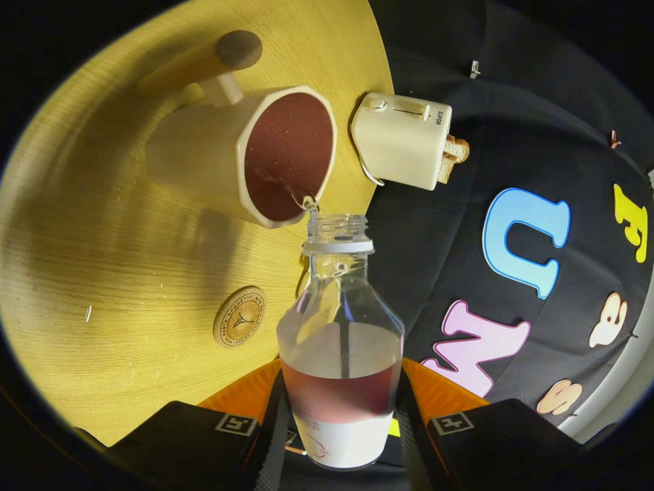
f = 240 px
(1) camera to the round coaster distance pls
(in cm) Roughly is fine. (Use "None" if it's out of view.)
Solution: From the viewpoint of this photo, the round coaster is 26 centimetres away.
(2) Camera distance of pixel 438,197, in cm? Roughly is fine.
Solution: The camera sees pixel 438,197 at a depth of 61 centimetres.
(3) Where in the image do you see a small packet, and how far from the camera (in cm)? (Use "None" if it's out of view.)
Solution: None
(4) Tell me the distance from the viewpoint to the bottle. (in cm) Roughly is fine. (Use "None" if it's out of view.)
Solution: From where the picture was taken, the bottle is about 9 centimetres away.
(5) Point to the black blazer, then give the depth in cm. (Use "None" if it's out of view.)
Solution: None
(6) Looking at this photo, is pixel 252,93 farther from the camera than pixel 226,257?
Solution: no
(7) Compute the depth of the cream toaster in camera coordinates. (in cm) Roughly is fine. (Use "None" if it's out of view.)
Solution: The distance between the lens and the cream toaster is 33 centimetres.
